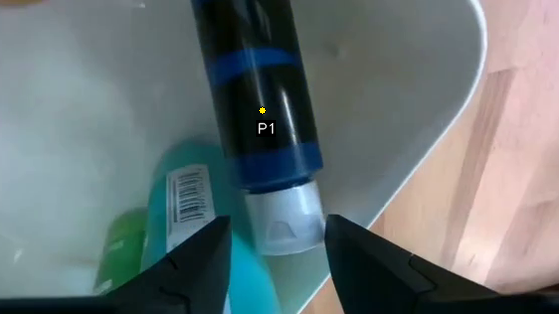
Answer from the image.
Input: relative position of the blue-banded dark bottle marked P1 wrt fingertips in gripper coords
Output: 0.8 cm to the left, 3.9 cm up and 0.6 cm forward
